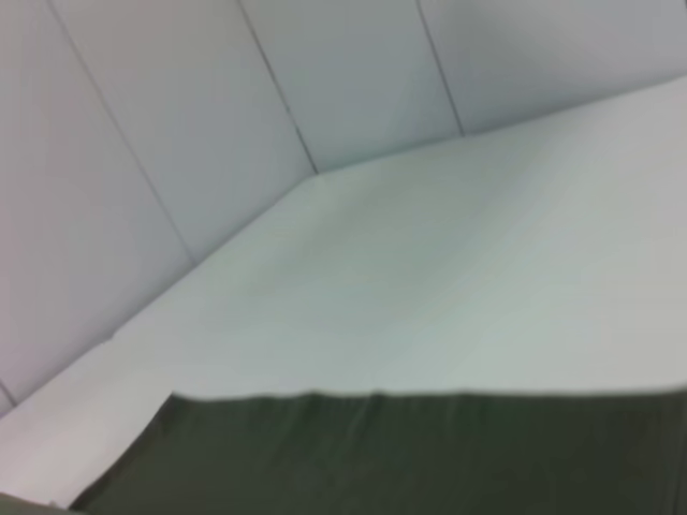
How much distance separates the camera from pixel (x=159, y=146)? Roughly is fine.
113 cm
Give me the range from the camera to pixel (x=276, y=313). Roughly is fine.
82 cm
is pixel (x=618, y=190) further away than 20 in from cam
yes
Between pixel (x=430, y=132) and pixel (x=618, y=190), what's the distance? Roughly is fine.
56 cm
